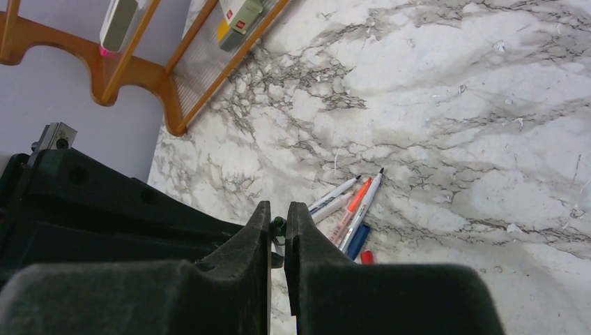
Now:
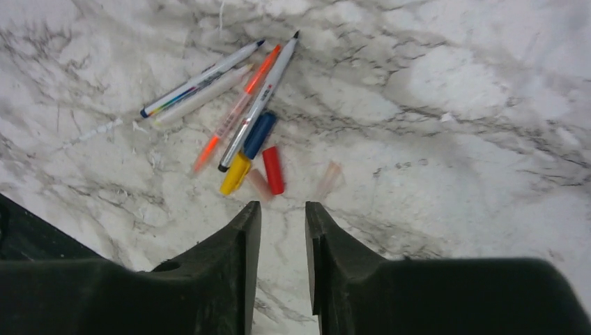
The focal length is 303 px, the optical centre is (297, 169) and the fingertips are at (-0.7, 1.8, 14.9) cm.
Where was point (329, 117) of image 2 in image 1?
[410, 228]
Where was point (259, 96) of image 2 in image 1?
[357, 213]
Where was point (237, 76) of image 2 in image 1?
[344, 199]
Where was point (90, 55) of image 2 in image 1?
[262, 189]
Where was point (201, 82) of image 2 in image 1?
[320, 204]
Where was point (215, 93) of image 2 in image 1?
[329, 211]
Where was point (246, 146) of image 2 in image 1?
[349, 249]
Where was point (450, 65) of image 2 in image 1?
[504, 184]
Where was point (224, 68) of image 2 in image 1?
[335, 194]
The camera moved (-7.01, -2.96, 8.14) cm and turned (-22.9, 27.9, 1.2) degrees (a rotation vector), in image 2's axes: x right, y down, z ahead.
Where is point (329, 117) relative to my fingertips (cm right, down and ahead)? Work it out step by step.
Match in image 1: (410, 228)
Lens distortion: small
With the camera's turn undone = (410, 228) rotated by (22.9, -27.9, -1.2) degrees = (256, 102)
Parallax in x = 256 − 329 = -73 px
Pixels from centre = 256 − 297 = -41 px
Depth = (focal length × move right − pixels from centre × move ahead) / parallax = (303 × (-7.01) − (-41) × 8.14) / (-73) = (-2124.03 − (-333.74)) / (-73) = -1790.29 / (-73) = 24.5 cm
Right of the camera = (x − centre x) × depth / focal length = (329 − 297) × 24.5 / 303 = 2.6 cm
Down from the camera = (y − centre y) × depth / focal length = (117 − 169) × 24.5 / 303 = -4.2 cm
From the fingertips = (right, down, depth) − fingertips = (2.6, -4.2, 24.5) − (-0.7, 1.8, 14.9) = (3.3, -6.0, 9.6) cm
Between the fingers? no
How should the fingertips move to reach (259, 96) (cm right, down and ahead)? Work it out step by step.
Match in image 1: (357, 213)
Lens distortion: small
With the camera's turn undone = (357, 213) rotated by (22.9, -27.9, -1.2) degrees = (203, 87)
Parallax in x = 203 − 259 = -56 px
Pixels from centre = 203 − 297 = -94 px
Depth = (focal length × move right − pixels from centre × move ahead) / parallax = (303 × (-7.01) − (-94) × 8.14) / (-56) = (-2124.03 − (-765.16)) / (-56) = -1358.87 / (-56) = 24.3 cm
Right of the camera = (x − centre x) × depth / focal length = (259 − 297) × 24.3 / 303 = -3.0 cm
Down from the camera = (y − centre y) × depth / focal length = (96 − 169) × 24.3 / 303 = -5.9 cm
From the fingertips = (right, down, depth) − fingertips = (-3.0, -5.9, 24.3) − (-0.7, 1.8, 14.9) = (-2.3, -7.7, 9.4) cm
Between the fingers? no
